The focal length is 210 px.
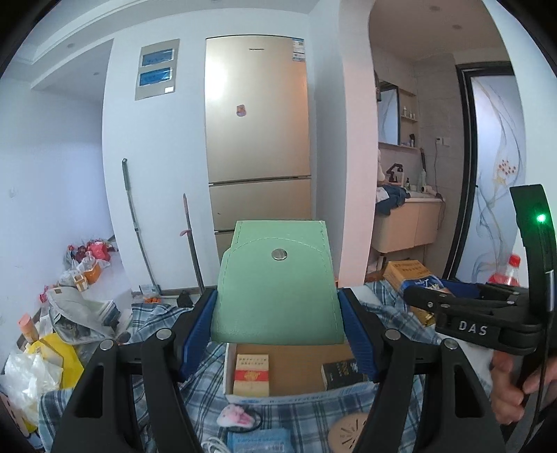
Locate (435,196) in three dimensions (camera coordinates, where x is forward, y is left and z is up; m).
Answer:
(1.489, -1.377, 0.341)

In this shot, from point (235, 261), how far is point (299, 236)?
4.6cm

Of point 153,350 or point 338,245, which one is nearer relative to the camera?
point 153,350

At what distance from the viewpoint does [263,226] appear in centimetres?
15.2

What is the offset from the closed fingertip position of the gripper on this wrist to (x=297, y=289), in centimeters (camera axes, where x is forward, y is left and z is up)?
(-1.7, -1.1, 0.5)

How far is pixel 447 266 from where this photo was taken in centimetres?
161.0

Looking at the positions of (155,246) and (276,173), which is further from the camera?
(155,246)

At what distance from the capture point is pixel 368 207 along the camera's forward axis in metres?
1.317

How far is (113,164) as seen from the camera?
1225mm

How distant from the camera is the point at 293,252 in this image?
13.4 centimetres

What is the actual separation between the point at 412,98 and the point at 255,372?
2.420m

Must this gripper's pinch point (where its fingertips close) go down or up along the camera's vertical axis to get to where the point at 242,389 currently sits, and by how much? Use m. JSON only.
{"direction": "down", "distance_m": 0.204}

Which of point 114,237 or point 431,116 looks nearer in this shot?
point 431,116

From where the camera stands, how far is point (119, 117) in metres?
1.111

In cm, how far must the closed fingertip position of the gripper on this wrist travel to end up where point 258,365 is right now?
26.2

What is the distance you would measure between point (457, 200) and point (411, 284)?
1972mm

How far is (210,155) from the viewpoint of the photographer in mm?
947

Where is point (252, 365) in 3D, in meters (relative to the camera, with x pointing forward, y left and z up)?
(0.312, 0.043, -0.220)

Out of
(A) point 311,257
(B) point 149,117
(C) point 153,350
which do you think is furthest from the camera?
(B) point 149,117

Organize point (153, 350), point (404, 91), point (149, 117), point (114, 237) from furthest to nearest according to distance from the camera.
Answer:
point (114, 237) → point (404, 91) → point (149, 117) → point (153, 350)

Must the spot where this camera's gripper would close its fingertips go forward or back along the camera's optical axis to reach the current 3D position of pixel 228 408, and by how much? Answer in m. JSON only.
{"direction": "forward", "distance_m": 0.102}

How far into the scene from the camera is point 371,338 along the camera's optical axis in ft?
0.230

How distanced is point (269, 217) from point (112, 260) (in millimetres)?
2512

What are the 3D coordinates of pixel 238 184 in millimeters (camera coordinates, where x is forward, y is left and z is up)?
(1026, 195, 248)

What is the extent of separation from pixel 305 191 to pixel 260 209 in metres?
0.256

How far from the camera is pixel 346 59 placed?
93.9 cm

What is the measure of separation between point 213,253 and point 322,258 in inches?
63.93
